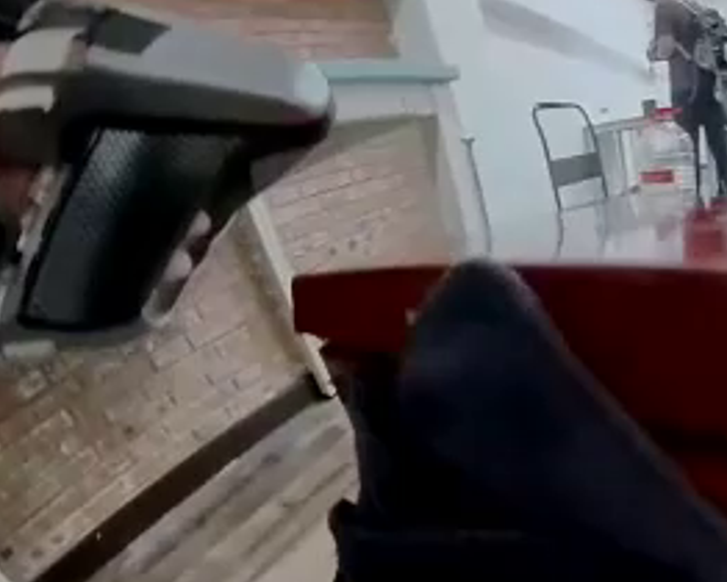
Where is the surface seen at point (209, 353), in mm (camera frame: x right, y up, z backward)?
(-461, -170, -1256)

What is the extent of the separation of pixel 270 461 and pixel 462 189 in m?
0.898

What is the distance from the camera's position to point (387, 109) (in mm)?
660

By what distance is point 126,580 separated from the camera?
85.7 cm

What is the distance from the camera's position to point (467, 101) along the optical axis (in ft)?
5.888

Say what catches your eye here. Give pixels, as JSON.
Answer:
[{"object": "dark blue cloth", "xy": [517, 544]}]

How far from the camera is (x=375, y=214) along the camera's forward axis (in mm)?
1744

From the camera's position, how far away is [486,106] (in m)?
1.888

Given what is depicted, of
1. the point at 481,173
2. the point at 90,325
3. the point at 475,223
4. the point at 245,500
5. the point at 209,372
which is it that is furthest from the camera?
the point at 481,173

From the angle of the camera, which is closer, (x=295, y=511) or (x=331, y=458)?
(x=295, y=511)

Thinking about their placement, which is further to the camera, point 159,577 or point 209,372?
point 209,372

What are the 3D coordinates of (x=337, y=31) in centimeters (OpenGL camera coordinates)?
(-13.4, 102.3, -165.2)

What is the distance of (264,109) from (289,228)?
1381 millimetres

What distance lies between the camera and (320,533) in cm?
78.1

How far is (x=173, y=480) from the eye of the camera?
112.1 cm

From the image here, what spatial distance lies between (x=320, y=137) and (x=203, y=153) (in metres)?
0.038

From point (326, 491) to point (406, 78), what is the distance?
0.857 meters

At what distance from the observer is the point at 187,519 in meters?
1.025
